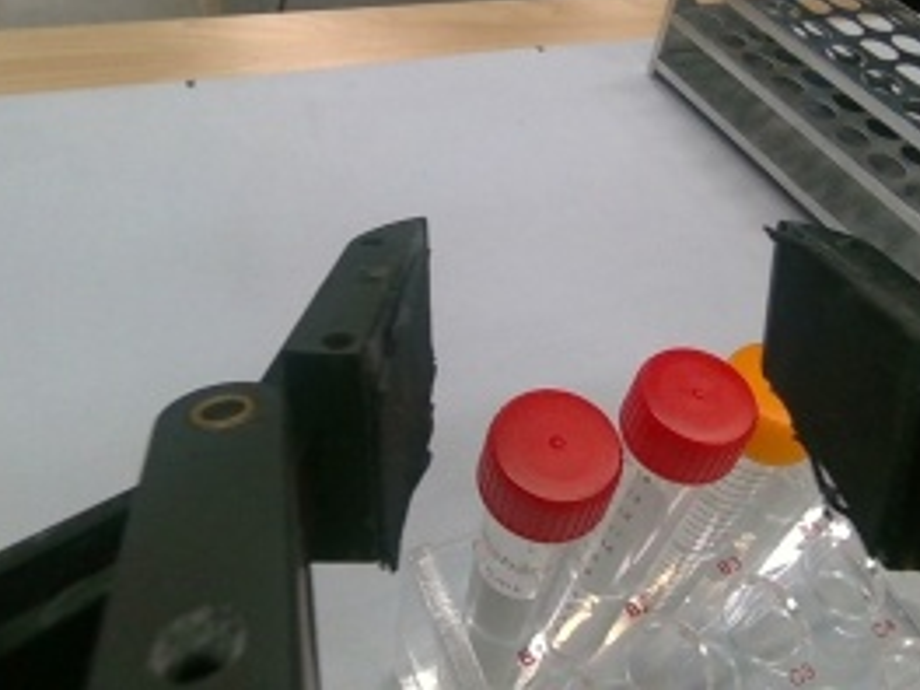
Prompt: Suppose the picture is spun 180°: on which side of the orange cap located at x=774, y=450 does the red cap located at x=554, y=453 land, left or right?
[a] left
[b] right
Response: [b] right

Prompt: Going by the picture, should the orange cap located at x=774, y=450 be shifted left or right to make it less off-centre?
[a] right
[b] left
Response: [b] left

